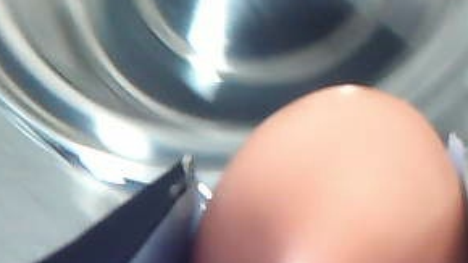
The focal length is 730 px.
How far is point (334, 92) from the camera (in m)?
0.13
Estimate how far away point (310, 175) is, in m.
0.11
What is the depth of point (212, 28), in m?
0.37
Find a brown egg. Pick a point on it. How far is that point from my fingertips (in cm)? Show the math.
Where the fingertips would meet: pixel (327, 176), depth: about 13.4 cm
Brown egg: pixel (331, 249), depth: about 10.2 cm
Ahead = object depth - fingertip depth = 10.2 - 13.4 = -3.2 cm
Right of the fingertips: about 0.1 cm
Down from the fingertips: about 0.4 cm
Total distance = sqrt(ahead^2 + right^2 + down^2) = sqrt((-3.2)^2 + 0.1^2 + 0.4^2) = 3.2 cm
